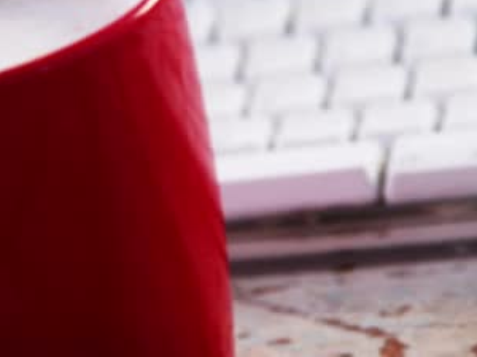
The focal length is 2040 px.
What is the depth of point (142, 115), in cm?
32.6
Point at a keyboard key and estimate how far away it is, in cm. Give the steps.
Location: (299, 178)
Opposite edges: (220, 188), (379, 170)
Size in pixels = sqrt((379 - 220)^2 + (188 - 170)^2) = 160 px
Real size ≈ 3.2 cm
Depth = focal length * real size / size in pixels = 2040 * 3.2 / 160 = 40.8 cm
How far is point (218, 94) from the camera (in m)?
0.447
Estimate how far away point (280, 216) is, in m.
0.408
